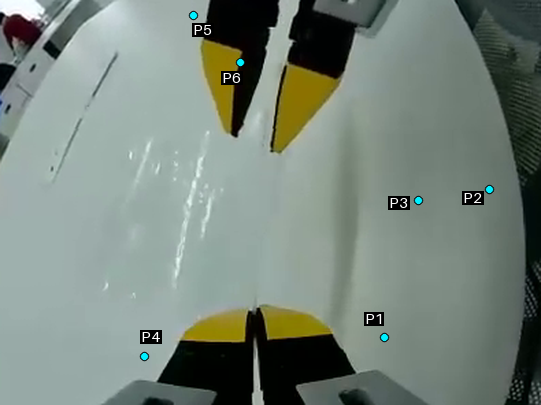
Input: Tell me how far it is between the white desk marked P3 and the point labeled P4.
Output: 245 millimeters
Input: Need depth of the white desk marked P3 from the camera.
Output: 175 millimeters
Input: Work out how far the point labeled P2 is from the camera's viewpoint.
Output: 155 millimeters
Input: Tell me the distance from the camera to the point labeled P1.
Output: 153 millimeters
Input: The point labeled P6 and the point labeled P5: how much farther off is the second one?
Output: 294 millimeters
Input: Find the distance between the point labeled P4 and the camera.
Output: 206 millimeters
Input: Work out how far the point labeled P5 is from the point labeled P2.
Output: 486 millimeters
